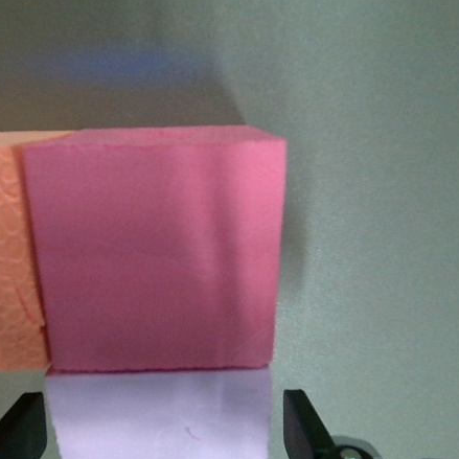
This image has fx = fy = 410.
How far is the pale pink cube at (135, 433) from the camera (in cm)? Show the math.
True size ≈ 6.1 cm
Opposite edges: (55, 433), (269, 433)
Size in pixels = 269 - 55 = 214 px
Depth = focal length × true size / size in pixels = 410 × 6.1 / 214 = 11.7 cm
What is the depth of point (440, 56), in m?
0.140
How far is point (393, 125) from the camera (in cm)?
14.7
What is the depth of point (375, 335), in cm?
17.6
